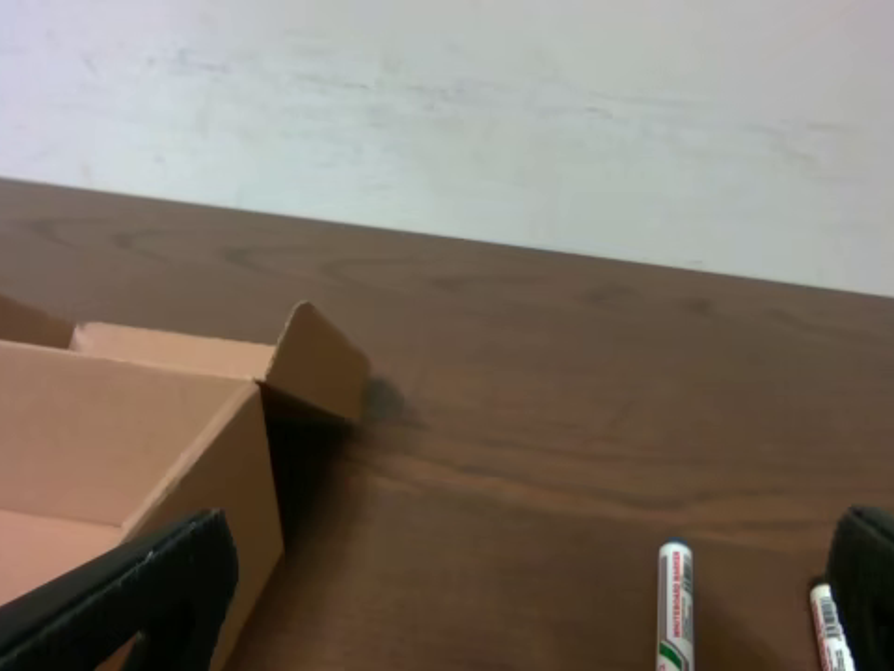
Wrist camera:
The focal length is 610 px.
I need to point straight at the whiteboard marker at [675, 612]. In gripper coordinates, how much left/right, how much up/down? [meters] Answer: It's 0.07 meters right and 0.15 meters down.
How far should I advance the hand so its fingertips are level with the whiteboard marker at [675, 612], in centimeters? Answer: Roughly 11 centimeters.
